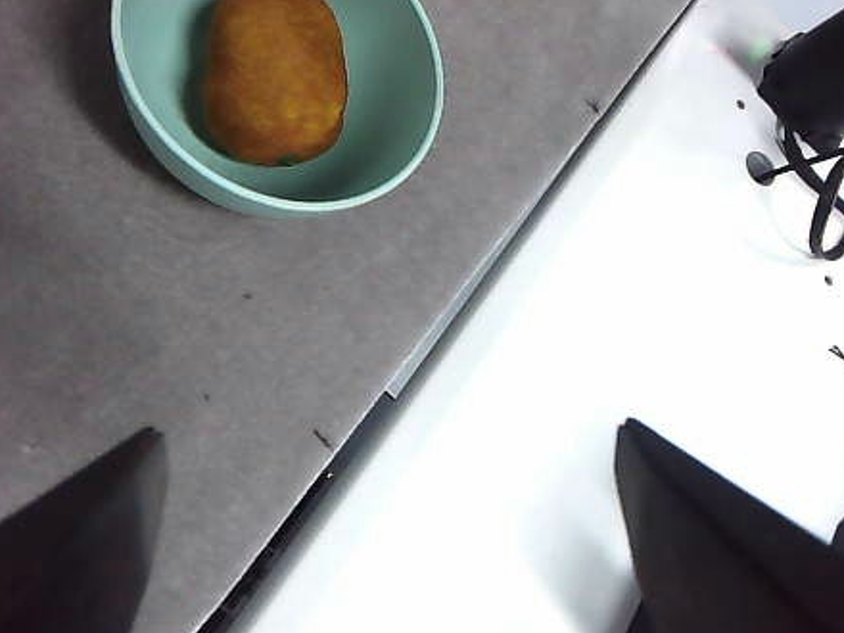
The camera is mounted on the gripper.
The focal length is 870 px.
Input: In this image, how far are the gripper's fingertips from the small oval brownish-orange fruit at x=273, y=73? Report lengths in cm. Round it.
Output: I'd put it at 21 centimetres.
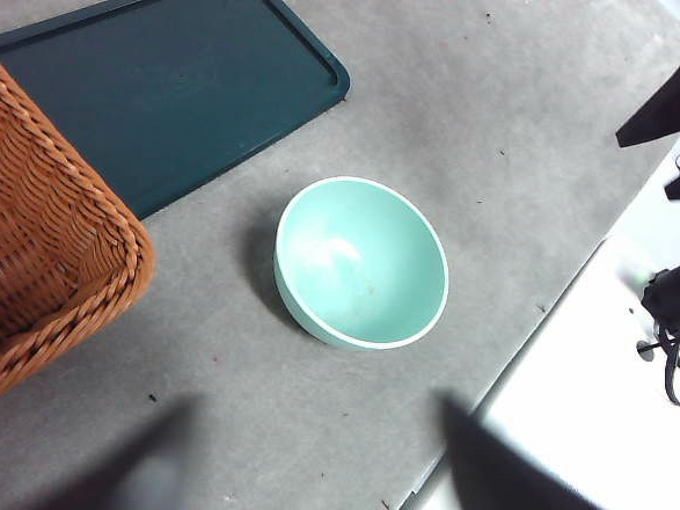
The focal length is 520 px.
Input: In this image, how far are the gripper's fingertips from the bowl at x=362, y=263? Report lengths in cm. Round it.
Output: I'd put it at 28 centimetres.
